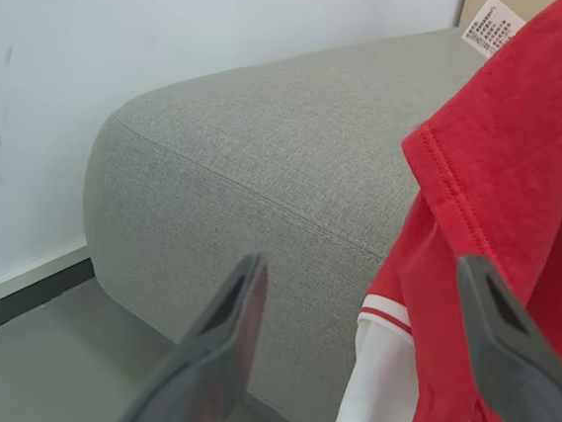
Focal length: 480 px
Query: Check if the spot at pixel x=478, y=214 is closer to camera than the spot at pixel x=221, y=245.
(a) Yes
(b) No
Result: a
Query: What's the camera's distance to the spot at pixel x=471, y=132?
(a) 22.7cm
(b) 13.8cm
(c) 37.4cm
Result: a
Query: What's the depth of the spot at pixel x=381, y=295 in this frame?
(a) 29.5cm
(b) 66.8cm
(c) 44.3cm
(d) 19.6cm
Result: a
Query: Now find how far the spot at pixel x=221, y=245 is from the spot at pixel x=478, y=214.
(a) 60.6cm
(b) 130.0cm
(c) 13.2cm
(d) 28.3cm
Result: d
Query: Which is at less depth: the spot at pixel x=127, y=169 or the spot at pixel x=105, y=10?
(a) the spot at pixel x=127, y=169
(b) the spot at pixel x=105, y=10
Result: a
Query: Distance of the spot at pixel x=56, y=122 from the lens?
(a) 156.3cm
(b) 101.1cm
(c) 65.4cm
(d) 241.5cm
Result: c
